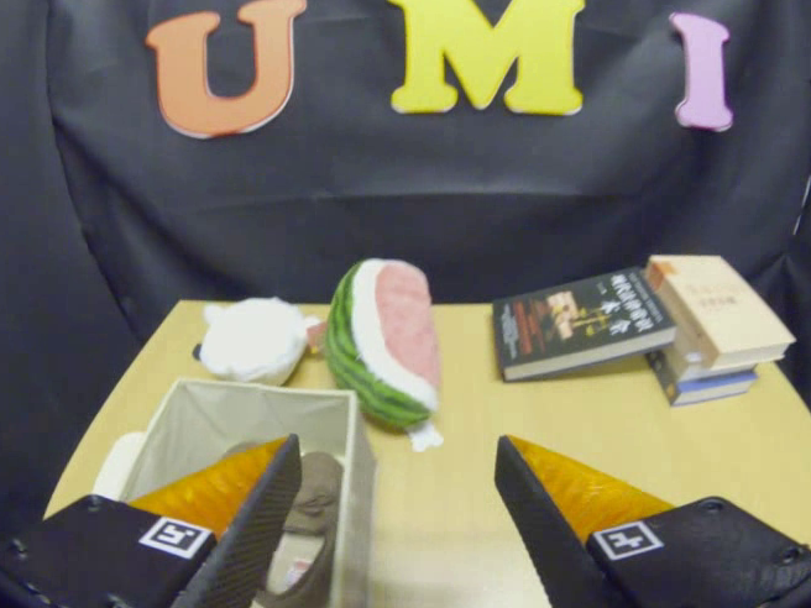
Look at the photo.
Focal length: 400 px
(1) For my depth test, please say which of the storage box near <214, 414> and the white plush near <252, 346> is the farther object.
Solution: white plush
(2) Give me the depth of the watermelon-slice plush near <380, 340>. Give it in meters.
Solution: 0.466
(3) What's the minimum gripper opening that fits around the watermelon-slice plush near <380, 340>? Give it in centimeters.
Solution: 14.5
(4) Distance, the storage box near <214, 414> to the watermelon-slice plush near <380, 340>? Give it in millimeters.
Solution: 222
